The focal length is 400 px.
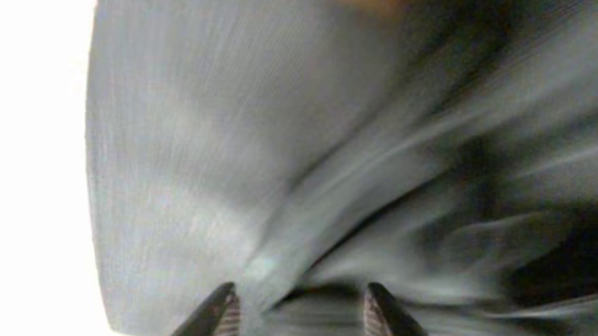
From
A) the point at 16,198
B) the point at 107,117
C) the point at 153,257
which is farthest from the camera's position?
the point at 153,257

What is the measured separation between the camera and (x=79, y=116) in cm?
9.8

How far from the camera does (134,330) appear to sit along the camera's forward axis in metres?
0.198

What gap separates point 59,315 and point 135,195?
10.6 centimetres

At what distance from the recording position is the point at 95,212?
0.126m

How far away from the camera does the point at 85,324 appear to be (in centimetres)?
19.2

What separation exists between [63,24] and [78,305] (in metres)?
0.140

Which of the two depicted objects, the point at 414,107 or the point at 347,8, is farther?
the point at 414,107

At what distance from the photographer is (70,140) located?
0.105m

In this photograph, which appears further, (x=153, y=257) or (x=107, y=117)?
(x=153, y=257)

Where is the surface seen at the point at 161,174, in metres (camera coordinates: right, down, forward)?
(-0.039, 0.002, 0.114)

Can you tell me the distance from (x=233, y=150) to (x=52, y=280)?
0.104 m

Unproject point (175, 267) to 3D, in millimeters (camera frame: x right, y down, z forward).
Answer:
(-47, 38, 152)

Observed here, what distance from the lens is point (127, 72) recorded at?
87 millimetres

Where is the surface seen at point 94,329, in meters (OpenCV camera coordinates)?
(-0.100, 0.078, 0.195)

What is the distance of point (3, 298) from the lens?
0.549 ft

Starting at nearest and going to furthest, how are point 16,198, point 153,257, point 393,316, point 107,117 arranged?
point 393,316 < point 107,117 < point 16,198 < point 153,257

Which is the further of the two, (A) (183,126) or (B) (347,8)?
(A) (183,126)

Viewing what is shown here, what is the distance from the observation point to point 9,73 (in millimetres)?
90

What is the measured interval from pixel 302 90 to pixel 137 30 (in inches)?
1.52

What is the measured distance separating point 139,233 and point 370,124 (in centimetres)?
8.5

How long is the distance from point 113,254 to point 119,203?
0.032 m

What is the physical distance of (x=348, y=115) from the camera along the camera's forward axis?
0.340 feet
